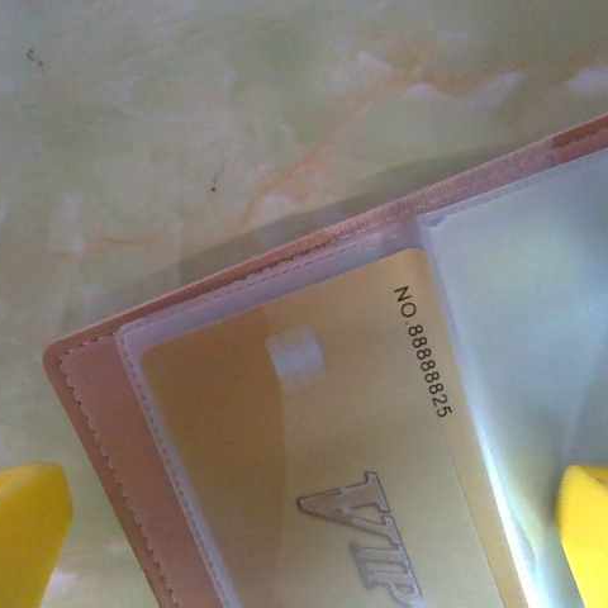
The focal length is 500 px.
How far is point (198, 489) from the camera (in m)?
0.094
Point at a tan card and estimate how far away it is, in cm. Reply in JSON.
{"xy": [309, 412], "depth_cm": 9.0}
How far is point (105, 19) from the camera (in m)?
0.095
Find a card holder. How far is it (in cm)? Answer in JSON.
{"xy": [183, 509], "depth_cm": 9.5}
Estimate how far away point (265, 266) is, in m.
0.091
